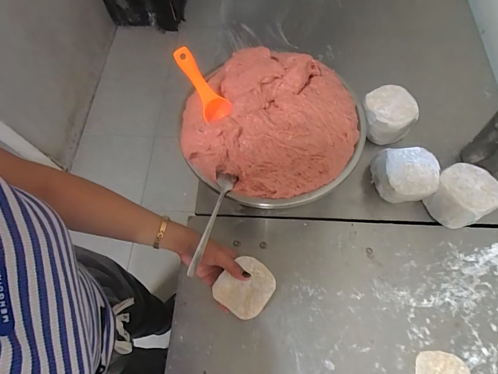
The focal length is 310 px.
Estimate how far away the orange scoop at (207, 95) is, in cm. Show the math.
Edge pixels: (183, 46), (219, 119)
Actual size ≈ 10.9 cm
Size in pixels = √((219 - 183)² + (119 - 46)²) = 81 px
Depth = focal length · actual size / size in pixels = 310 · 10.9 / 81 = 41.7 cm
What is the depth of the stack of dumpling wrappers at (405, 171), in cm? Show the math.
Edge pixels: (370, 171), (440, 171)
Actual size ≈ 12.0 cm
Size in pixels = 440 - 370 = 70 px
Depth = focal length · actual size / size in pixels = 310 · 12.0 / 70 = 53.1 cm
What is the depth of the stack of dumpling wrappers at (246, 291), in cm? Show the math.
Edge pixels: (263, 264), (227, 309)
Actual size ≈ 8.7 cm
Size in pixels = √((263 - 227)² + (309 - 264)²) = 58 px
Depth = focal length · actual size / size in pixels = 310 · 8.7 / 58 = 46.5 cm
